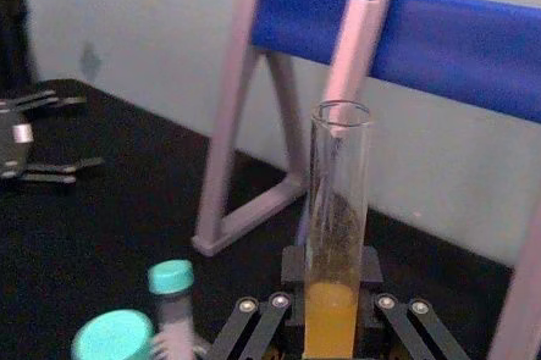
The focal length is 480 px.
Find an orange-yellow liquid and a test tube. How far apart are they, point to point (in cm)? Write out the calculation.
Orange-yellow liquid: at (330, 303), depth ≈ 13.4 cm
Test tube: at (110, 347), depth ≈ 22.2 cm
Difference across the image ≈ 11.3 cm
Depth difference = 22.2 - 13.4 = 8.8 cm
Total distance = √(difference across the image² + depth difference²) = √(11.3² + 8.8²) = 14.3 cm
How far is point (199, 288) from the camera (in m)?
0.427
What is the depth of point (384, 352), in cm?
13.3
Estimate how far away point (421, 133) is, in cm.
49.1
